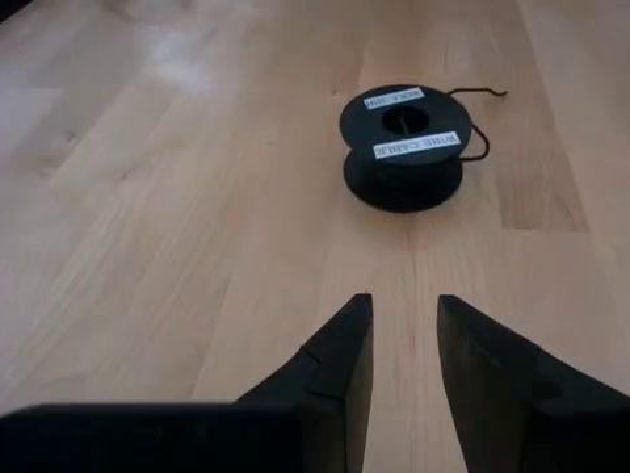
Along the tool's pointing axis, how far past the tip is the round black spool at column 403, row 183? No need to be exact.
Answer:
0.12 m more.
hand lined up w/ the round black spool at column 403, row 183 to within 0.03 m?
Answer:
yes
